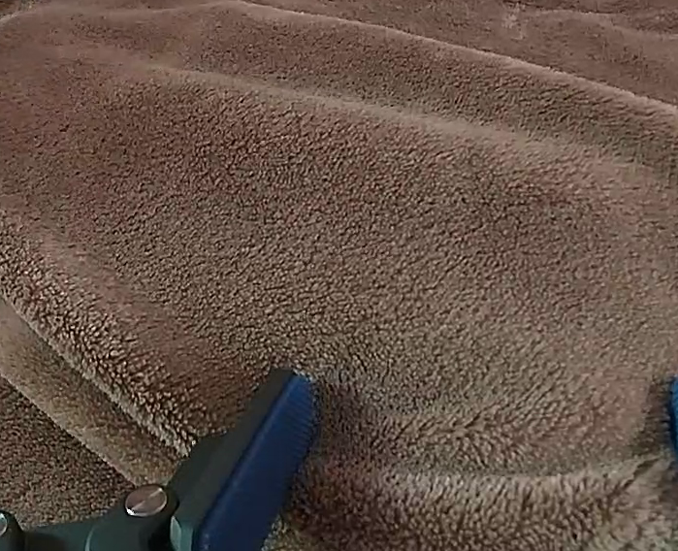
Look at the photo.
What distance separates the surface at (567, 300) from the camera (millimeters)?
roughly 127 millimeters

Does the camera see the surface at (207, 102) at a greater distance than the surface at (548, 365)? Write 1 for yes and 0 for no.
1

How far are the surface at (548, 3) and the surface at (280, 330) from each other (millimeters)?
roughly 181 millimeters

is the surface at (280, 330) nearer to camera compared to the surface at (548, 3)
Write 1 for yes and 0 for no.
1

